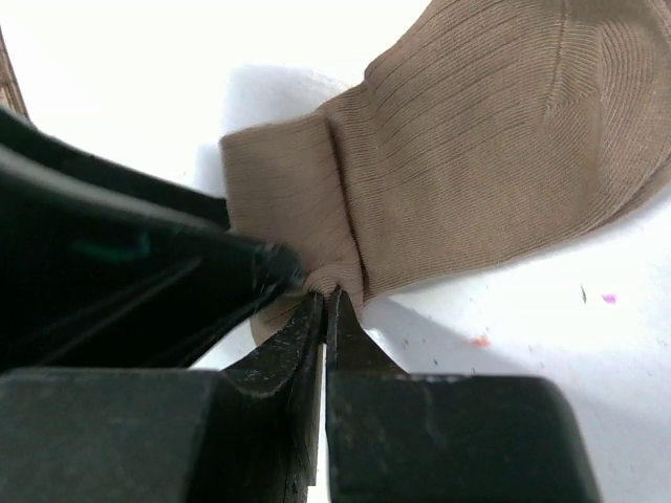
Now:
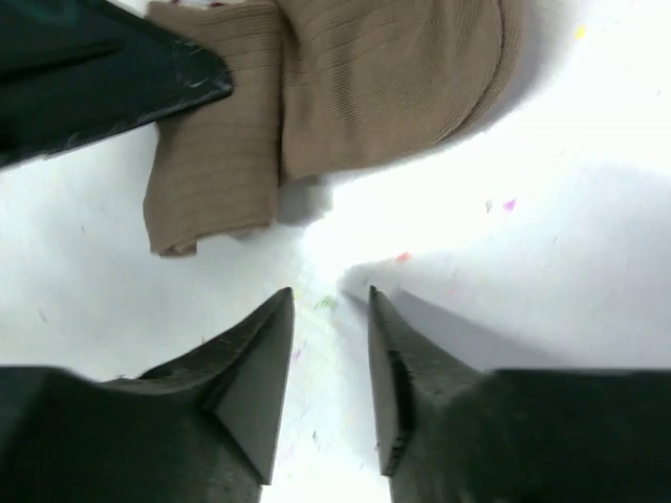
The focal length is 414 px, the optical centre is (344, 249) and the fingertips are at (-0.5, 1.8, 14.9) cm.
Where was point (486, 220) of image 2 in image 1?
[582, 310]
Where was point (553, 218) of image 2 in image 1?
[662, 317]
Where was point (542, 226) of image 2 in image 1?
[649, 325]
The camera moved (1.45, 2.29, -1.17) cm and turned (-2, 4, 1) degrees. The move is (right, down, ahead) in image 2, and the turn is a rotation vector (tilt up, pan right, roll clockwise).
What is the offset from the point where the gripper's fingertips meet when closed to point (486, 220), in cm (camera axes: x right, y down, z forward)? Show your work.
Same point in image 1: (582, 310)
Lens distortion: small
Without the rotation = (582, 310) rotated by (2, -4, -1) degrees = (545, 290)
Shift in y = 290 - 220 = 70 px
Pixels from centre = 290 - 249 = 41 px
Depth = (focal length × move down - pixels from centre × move ahead) / shift = (414 × 2.29 - 41 × (-1.17)) / 70 = (948.06 - (-47.97)) / 70 = 996.03 / 70 = 14.2 cm
Right of the camera = (x - centre x) × depth / focal length = (486 - 344) × 14.2 / 414 = 4.9 cm
Down from the camera = (y - centre y) × depth / focal length = (220 - 249) × 14.2 / 414 = -1.0 cm
From the fingertips = (right, down, depth) - fingertips = (4.9, -1.0, 14.2) - (-0.5, 1.8, 14.9) = (5.4, -2.8, -0.7) cm
Is that point where the fingertips would close? no
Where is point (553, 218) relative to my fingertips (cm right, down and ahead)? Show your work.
Same point in image 1: (662, 317)
Lens distortion: small
Without the rotation = (662, 317) rotated by (2, -4, -1) degrees = (618, 294)
Shift in y = 294 - 218 = 76 px
Pixels from centre = 294 - 249 = 45 px
Depth = (focal length × move down - pixels from centre × move ahead) / shift = (414 × 2.29 - 45 × (-1.17)) / 76 = (948.06 - (-52.65)) / 76 = 1000.71 / 76 = 13.2 cm
Right of the camera = (x - centre x) × depth / focal length = (553 - 344) × 13.2 / 414 = 6.7 cm
Down from the camera = (y - centre y) × depth / focal length = (218 - 249) × 13.2 / 414 = -1.0 cm
From the fingertips = (right, down, depth) - fingertips = (6.7, -1.0, 13.2) - (-0.5, 1.8, 14.9) = (7.2, -2.8, -1.7) cm
Is that point where the fingertips would close? no
